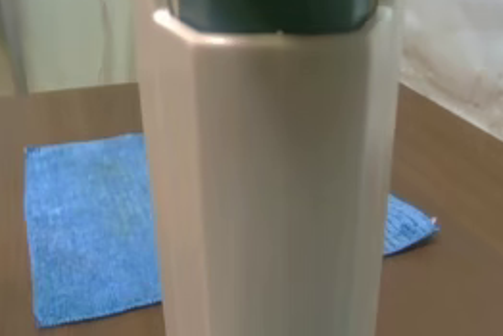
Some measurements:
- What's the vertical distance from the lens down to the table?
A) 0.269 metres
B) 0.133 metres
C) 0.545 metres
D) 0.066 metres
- A)
